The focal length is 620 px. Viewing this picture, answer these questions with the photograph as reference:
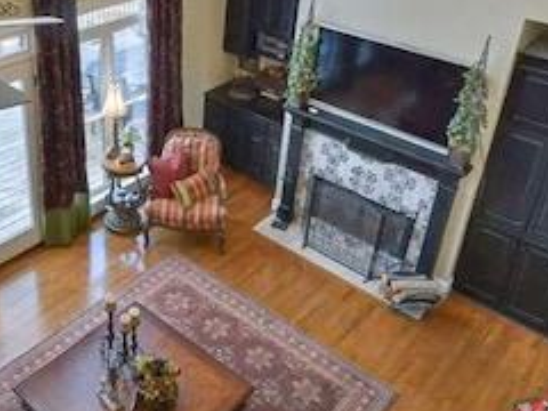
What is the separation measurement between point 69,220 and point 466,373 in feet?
11.0

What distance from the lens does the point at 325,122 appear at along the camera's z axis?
18.5 ft

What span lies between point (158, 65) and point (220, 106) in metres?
1.08

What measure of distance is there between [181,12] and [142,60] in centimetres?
59

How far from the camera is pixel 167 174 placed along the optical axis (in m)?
5.69

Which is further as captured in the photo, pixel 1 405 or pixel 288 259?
pixel 288 259

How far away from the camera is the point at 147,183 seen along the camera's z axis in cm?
604

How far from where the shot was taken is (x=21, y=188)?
5.17 metres

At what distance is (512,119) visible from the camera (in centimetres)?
494

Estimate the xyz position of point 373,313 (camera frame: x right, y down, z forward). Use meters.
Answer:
(0.72, 0.83, 5.56)

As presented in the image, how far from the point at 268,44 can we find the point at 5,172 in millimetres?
2944

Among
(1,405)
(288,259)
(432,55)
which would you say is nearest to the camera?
(1,405)

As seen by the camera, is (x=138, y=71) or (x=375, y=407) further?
(x=138, y=71)

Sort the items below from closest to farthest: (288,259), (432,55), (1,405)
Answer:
(1,405), (432,55), (288,259)

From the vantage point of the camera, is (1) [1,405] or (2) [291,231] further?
(2) [291,231]

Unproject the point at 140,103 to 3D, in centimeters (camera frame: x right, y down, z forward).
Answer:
(-134, -101, 603)

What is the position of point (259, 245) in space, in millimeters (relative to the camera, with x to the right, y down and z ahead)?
(-189, 347, 6064)

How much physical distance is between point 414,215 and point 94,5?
3.17m

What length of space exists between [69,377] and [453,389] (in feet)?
8.93

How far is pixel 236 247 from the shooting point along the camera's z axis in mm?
5975

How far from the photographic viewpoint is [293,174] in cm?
607

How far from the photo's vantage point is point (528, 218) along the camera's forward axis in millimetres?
5231

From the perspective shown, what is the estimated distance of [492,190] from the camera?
526 centimetres
